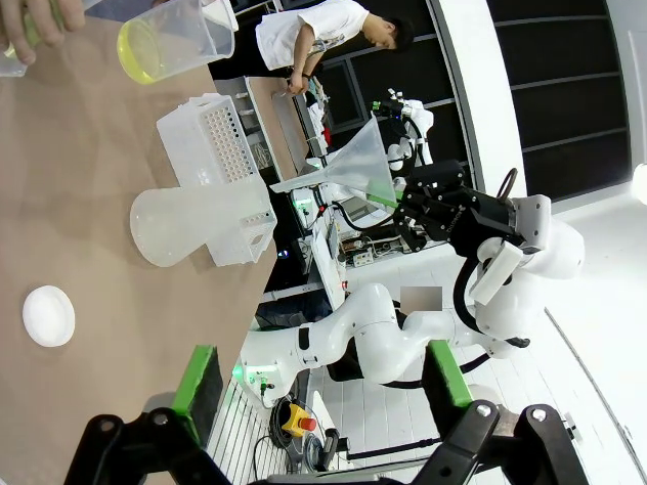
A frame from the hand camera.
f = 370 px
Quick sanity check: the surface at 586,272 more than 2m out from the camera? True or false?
true

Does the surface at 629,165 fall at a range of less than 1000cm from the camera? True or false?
true

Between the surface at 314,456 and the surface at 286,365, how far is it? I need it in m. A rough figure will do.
Measured point to point, the surface at 286,365 and the surface at 314,456 are 0.39m apart.

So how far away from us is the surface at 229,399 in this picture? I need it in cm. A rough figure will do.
The surface at 229,399 sits 78cm from the camera.

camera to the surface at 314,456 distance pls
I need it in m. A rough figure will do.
The estimated depth of the surface at 314,456 from the camera is 1.01m.

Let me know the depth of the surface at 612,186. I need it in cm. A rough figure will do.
In this image, the depth of the surface at 612,186 is roughly 459cm.

